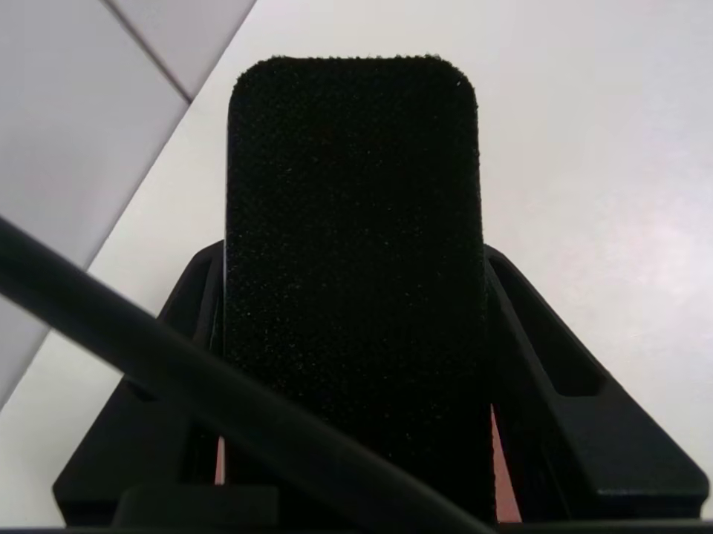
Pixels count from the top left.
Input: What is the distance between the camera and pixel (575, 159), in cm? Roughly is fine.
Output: 27 cm.
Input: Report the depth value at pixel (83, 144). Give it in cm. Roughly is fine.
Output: 24 cm.
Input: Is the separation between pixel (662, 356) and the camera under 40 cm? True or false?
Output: True.
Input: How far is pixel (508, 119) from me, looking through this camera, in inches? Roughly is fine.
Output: 11 in.
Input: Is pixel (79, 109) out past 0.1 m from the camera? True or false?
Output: True.
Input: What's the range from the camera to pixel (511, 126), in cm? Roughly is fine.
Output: 27 cm.
